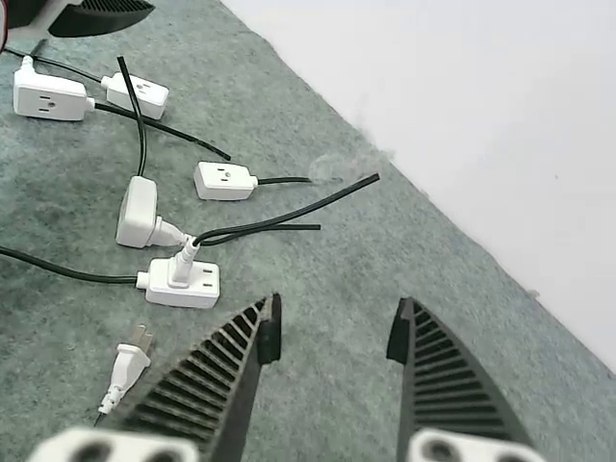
Between the spot at (x=94, y=17) and the spot at (x=453, y=31), which is at greater depth?
Farther: the spot at (x=453, y=31)
Between the spot at (x=522, y=91) and the spot at (x=380, y=91), how much farther out is the latter?
I'd say 85 millimetres.
What depth would a depth sensor at the camera report for the spot at (x=139, y=197)?
320 millimetres from the camera.
How far away does the spot at (x=375, y=215) sit from the point where this was shot?
The camera is 501 millimetres from the spot at (x=375, y=215).
Please verify whether the lens is less than 700 millimetres from the spot at (x=286, y=336).
Yes.
